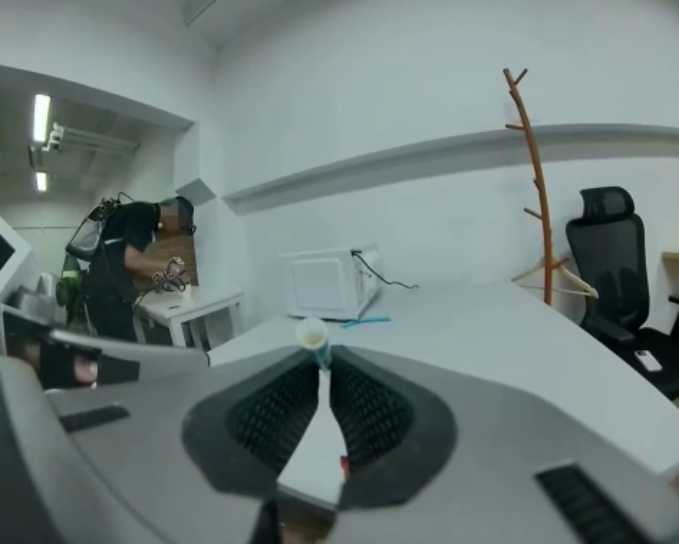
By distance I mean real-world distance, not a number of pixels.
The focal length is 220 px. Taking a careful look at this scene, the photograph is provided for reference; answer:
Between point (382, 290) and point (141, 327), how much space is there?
1.799 m

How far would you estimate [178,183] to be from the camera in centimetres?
141.7

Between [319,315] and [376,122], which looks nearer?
[319,315]

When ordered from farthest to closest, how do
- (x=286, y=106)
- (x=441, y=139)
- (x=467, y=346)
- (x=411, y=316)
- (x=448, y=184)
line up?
(x=286, y=106) > (x=448, y=184) > (x=441, y=139) > (x=411, y=316) > (x=467, y=346)

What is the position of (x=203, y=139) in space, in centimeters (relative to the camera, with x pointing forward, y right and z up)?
(129.4, -105.5, 100.4)

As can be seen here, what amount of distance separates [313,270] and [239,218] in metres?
1.207

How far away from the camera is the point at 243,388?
0.070 meters

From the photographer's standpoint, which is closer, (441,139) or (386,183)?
(441,139)

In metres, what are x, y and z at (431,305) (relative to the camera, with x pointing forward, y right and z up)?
(0.822, 0.355, -0.132)

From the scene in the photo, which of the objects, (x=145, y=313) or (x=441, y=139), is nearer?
(x=441, y=139)

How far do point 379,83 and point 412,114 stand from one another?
0.280m

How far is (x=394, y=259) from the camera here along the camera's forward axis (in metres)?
1.217

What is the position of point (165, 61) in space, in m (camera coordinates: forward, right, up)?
(0.902, -1.359, 1.627)

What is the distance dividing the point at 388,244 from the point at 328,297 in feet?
2.020

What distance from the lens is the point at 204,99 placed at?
4.293 ft

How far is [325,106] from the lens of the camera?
3.522ft

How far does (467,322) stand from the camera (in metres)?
0.615

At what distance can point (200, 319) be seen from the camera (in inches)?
71.20

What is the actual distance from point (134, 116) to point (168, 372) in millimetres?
2107

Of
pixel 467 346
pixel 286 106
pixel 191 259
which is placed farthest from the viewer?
pixel 191 259

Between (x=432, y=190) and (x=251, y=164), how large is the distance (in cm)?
119.9

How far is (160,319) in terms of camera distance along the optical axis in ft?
3.255

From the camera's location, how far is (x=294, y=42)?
40.89 inches
